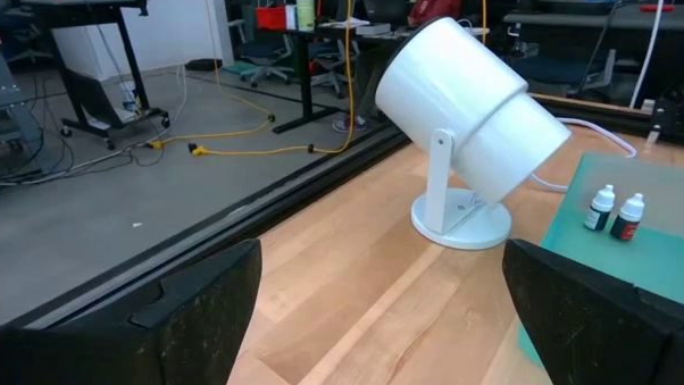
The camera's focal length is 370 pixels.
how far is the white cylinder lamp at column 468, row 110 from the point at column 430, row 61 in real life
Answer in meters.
0.05m

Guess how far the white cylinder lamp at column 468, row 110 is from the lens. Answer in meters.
0.29m

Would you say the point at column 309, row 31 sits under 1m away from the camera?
No

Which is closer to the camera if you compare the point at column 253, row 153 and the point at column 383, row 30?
The point at column 383, row 30

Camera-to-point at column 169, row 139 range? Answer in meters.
2.42m

